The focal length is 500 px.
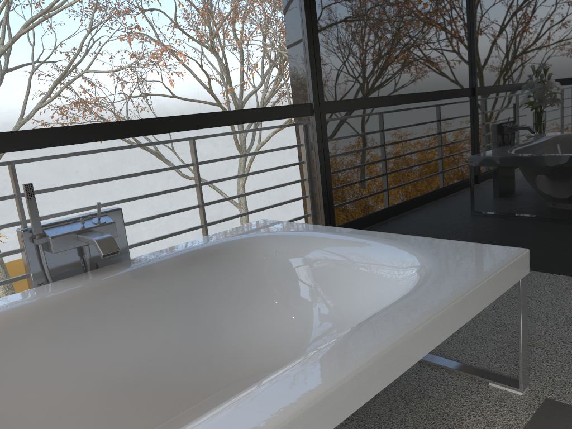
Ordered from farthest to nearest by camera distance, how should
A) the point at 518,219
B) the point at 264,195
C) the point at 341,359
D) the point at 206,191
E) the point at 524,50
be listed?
the point at 264,195
the point at 206,191
the point at 518,219
the point at 524,50
the point at 341,359

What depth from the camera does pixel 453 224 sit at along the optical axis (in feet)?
10.2

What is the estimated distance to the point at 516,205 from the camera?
281 centimetres

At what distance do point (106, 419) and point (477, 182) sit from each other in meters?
2.33

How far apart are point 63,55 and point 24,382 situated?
10.3ft

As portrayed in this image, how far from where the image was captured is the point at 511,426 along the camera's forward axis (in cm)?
155

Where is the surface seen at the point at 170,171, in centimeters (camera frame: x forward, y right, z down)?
(440, -103, -34)

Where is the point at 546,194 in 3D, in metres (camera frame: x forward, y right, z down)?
(2.69, 1.41, -0.08)

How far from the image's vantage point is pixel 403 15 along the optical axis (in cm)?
305

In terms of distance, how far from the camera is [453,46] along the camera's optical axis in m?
2.88

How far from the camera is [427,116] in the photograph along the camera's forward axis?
3.08 meters

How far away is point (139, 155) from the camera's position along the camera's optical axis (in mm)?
4240

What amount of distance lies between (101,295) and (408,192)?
2.15 metres

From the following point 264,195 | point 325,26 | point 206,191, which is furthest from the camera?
point 264,195

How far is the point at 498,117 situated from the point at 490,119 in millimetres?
45

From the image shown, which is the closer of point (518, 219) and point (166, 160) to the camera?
point (518, 219)

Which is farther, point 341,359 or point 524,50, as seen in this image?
point 524,50

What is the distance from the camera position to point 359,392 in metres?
1.02

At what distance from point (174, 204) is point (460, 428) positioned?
11.0ft

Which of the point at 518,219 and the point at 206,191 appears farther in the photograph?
the point at 206,191

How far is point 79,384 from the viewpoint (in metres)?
1.66

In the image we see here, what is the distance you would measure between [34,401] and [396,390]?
122 cm

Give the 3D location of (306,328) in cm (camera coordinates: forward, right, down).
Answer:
(205, 9, 49)
